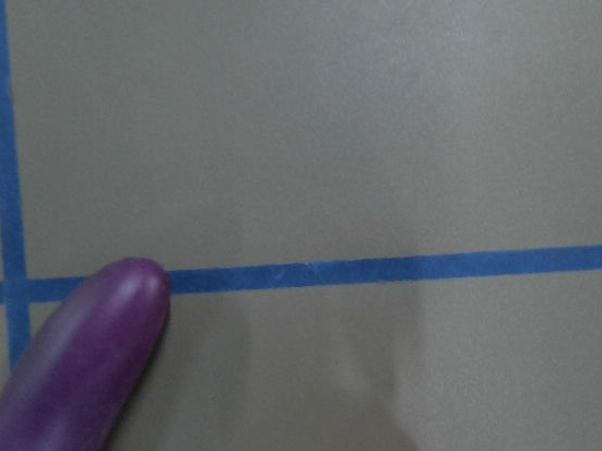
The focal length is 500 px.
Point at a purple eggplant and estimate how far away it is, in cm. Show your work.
Pixel: (67, 392)
Edge pixels: (13, 373), (114, 419)
Apparent size = √((114 - 13)² + (419 - 373)²) = 111 px
True size ≈ 3.9 cm
Depth = focal length × true size / apparent size = 500 × 3.9 / 111 = 17.6 cm
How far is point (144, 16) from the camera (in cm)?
20.4
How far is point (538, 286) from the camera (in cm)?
20.2
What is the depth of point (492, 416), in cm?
20.5
